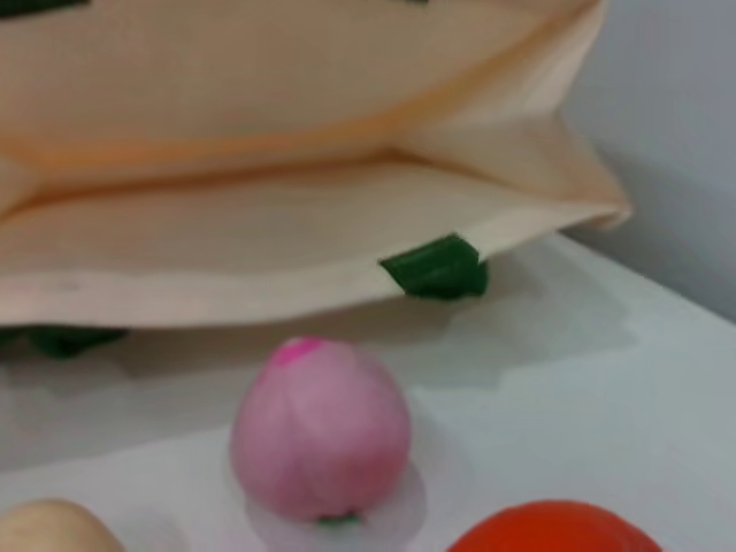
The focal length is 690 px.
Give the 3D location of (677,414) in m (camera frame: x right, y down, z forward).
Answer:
(0.119, 0.054, 0.277)

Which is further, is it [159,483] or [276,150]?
[276,150]

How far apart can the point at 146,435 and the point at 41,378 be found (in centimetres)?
6.1

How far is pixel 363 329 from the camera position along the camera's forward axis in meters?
0.322

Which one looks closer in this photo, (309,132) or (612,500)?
(612,500)

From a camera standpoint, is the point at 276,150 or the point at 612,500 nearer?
the point at 612,500

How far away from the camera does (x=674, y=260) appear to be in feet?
1.378

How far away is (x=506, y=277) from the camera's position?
1.181ft

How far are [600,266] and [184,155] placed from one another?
0.228 m

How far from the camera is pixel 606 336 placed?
0.320 metres

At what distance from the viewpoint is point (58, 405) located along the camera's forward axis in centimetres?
28.4

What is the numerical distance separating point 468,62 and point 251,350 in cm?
17.3

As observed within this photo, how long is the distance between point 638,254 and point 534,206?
0.435 feet

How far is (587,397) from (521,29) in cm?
16.8

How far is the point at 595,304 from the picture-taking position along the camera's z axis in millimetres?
343

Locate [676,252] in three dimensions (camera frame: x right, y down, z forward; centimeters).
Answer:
(17.9, -1.5, 41.8)

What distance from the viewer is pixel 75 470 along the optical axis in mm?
251

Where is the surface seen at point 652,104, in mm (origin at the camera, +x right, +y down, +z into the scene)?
(160, -101, 407)

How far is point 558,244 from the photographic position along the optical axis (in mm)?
390

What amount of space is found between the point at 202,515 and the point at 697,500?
16.8 cm

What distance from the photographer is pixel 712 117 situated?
0.380 m
